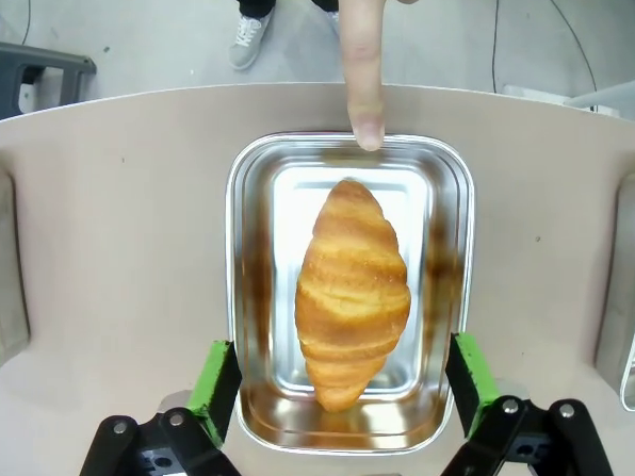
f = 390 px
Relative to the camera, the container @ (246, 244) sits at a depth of 8.6in.
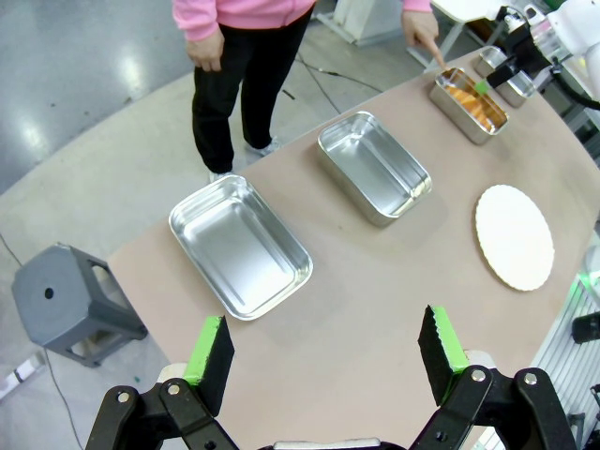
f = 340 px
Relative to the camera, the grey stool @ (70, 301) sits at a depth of 31.6in.
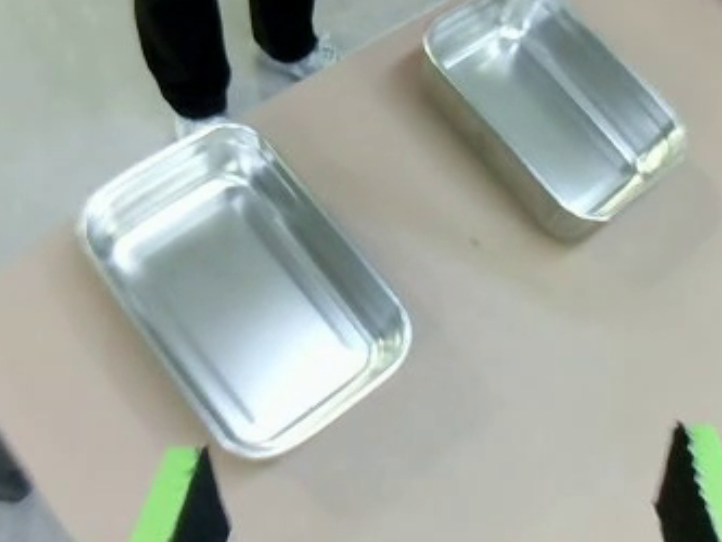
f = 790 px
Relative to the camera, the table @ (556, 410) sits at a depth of 19.7in.
